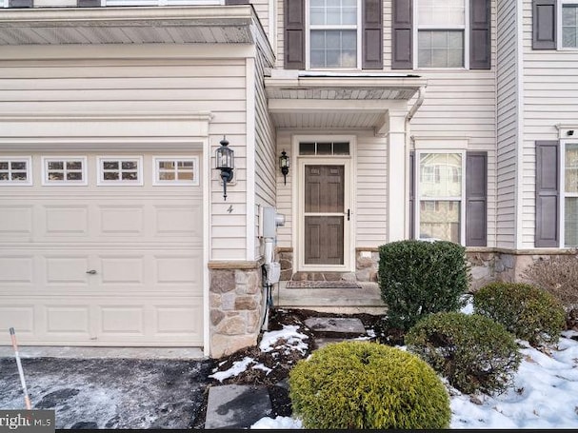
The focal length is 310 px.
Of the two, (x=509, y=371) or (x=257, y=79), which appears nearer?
(x=509, y=371)

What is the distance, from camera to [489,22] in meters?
5.40

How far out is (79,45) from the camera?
3192mm

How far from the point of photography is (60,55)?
3.20m

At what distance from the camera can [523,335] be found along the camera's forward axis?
314cm

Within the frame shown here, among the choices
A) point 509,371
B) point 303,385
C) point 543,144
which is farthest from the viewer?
point 543,144

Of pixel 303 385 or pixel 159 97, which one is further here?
pixel 159 97

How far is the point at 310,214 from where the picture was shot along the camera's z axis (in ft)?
18.7

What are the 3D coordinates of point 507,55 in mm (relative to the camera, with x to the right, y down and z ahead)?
(3592, -2652, 5147)

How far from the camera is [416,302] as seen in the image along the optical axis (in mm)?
3504

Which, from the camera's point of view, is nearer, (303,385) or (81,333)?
(303,385)

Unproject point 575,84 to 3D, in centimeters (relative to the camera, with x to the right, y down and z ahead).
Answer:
(453, -209, 494)

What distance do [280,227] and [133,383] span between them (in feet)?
11.0

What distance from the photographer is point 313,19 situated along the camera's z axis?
17.8ft

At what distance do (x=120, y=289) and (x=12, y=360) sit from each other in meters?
1.18

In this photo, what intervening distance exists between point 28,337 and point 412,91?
5.37 metres

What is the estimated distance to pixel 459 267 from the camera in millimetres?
3523

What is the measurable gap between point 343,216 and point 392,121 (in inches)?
75.5

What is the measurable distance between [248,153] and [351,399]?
235 cm

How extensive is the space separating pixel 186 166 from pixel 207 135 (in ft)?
1.44

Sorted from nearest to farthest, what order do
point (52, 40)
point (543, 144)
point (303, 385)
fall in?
point (303, 385), point (52, 40), point (543, 144)

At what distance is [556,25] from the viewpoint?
4.88 metres

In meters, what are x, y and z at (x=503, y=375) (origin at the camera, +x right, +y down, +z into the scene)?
(1.66, 1.24, 2.43)
